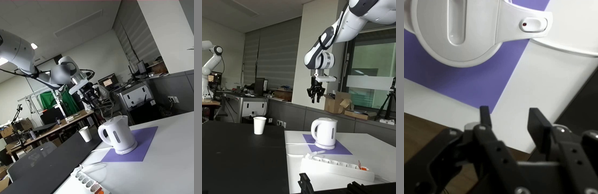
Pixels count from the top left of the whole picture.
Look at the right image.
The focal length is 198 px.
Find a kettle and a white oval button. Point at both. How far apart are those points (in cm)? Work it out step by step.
Kettle: at (473, 30), depth ≈ 24.2 cm
White oval button: at (534, 24), depth ≈ 24.2 cm
Offset across the image ≈ 7.6 cm
Depth offset = 24.2 − 24.2 = 0.0 cm
Straight-line distance = √(offset across the image² + depth offset²) = √(7.6² + 0.0²) = 7.6 cm
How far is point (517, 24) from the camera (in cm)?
24.1
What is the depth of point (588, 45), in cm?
39.2
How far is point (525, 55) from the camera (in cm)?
42.3
